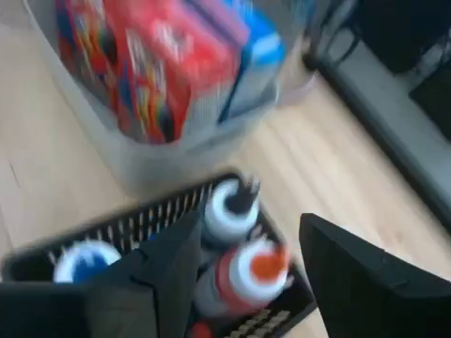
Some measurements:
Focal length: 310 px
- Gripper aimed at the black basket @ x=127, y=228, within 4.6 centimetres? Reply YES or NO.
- NO
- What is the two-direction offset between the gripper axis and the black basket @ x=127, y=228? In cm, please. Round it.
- The gripper should go 7 centimetres left and 5 centimetres down.
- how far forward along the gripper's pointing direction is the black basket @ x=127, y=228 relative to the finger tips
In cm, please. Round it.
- 7 centimetres in the pointing direction.
